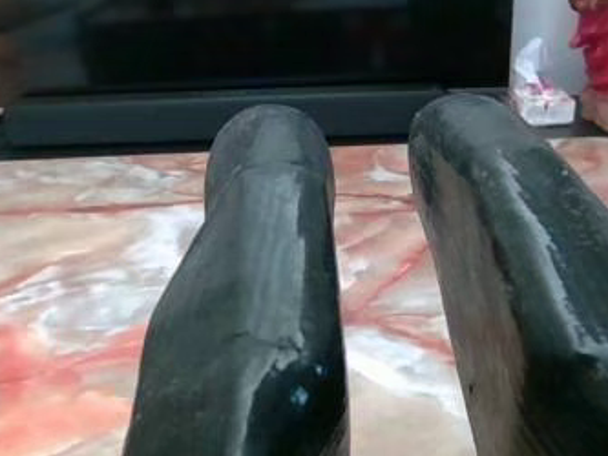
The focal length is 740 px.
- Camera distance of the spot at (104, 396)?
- The depth is 0.40 m.
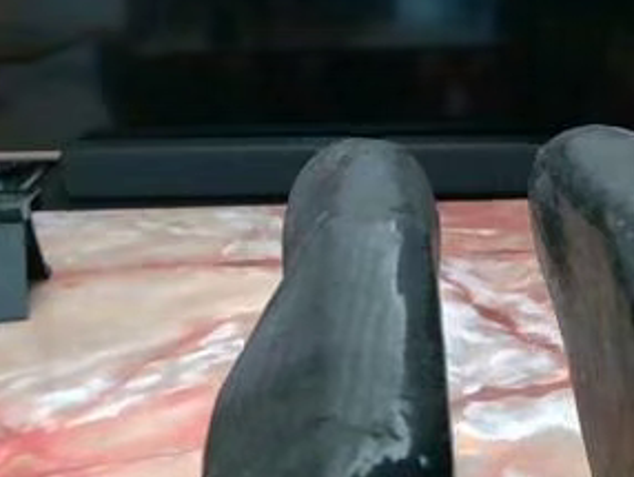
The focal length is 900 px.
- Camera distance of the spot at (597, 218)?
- The depth is 0.08 m.
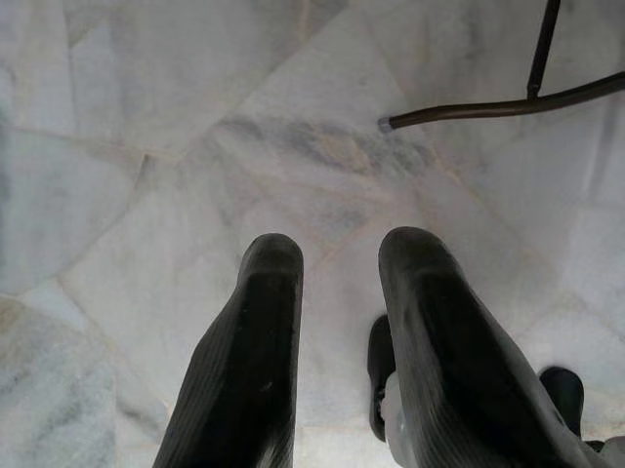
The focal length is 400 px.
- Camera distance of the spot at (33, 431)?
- The depth is 0.68 m.
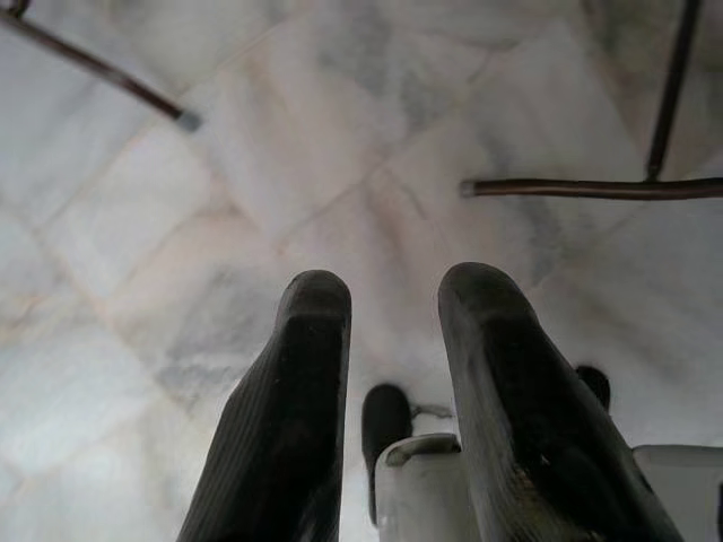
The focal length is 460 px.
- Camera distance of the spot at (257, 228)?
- The depth is 0.67 m.
